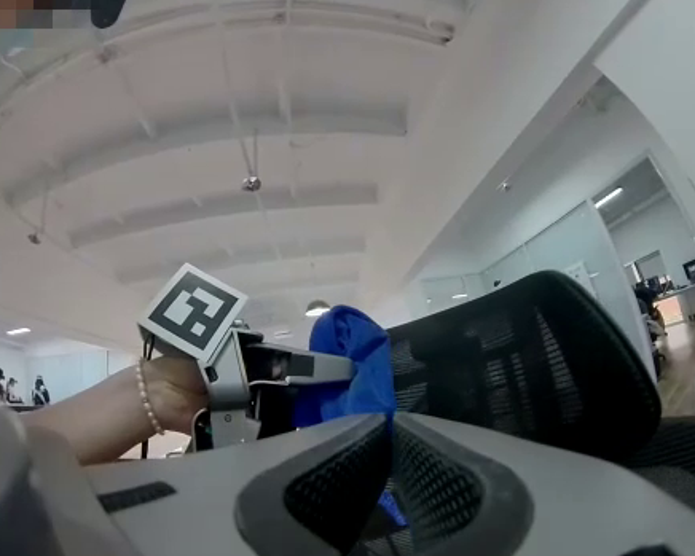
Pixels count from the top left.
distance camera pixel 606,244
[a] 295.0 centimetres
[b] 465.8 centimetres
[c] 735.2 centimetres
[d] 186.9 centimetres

[d] 186.9 centimetres

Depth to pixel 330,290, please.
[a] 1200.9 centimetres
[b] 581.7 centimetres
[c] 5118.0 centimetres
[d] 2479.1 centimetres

[b] 581.7 centimetres

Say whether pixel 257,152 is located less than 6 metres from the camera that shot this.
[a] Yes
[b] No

[a] Yes

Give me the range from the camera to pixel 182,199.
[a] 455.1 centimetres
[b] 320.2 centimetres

[b] 320.2 centimetres

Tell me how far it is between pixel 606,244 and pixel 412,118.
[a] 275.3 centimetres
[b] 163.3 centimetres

[a] 275.3 centimetres

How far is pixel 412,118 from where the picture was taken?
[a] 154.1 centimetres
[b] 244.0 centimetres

[b] 244.0 centimetres

